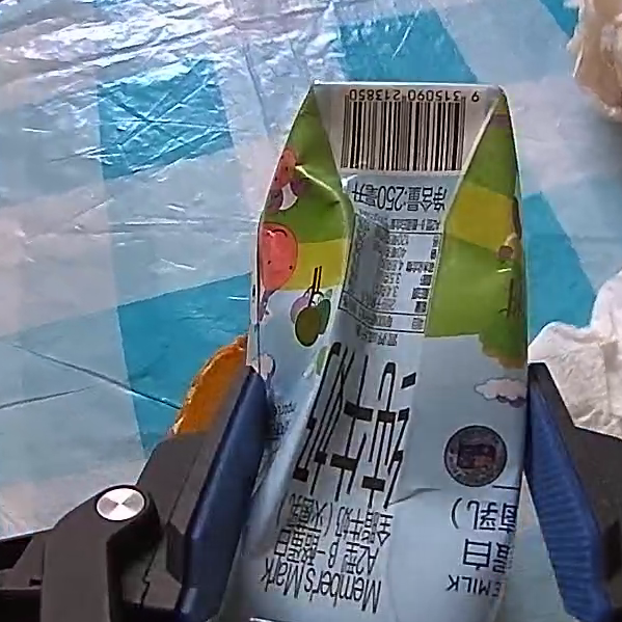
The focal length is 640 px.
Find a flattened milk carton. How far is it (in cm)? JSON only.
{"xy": [391, 335], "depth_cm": 11.6}
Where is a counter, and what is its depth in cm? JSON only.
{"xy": [7, 211], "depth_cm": 22.8}
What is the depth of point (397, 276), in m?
0.12
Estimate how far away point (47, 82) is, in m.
0.27
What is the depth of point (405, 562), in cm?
9.5
